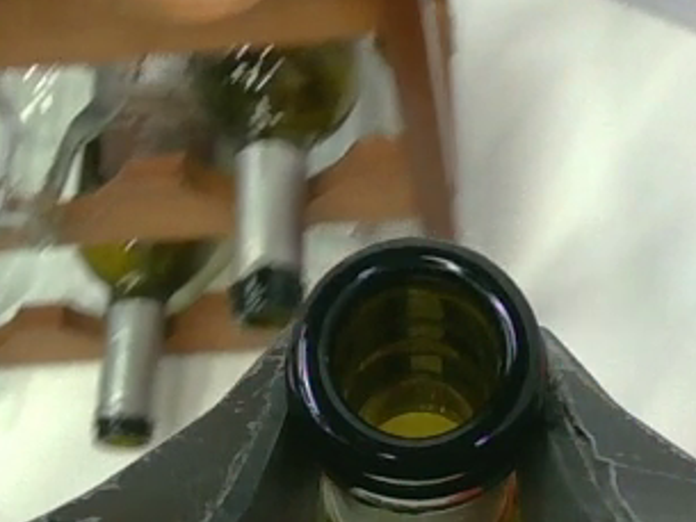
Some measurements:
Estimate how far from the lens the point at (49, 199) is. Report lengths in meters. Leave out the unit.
0.409
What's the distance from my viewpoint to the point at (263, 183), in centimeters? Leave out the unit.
38.6
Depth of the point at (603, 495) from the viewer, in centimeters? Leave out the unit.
8.2
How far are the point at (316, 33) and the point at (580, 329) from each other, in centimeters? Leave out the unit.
24.8
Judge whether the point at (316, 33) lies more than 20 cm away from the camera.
yes
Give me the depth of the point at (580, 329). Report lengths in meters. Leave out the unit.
0.502
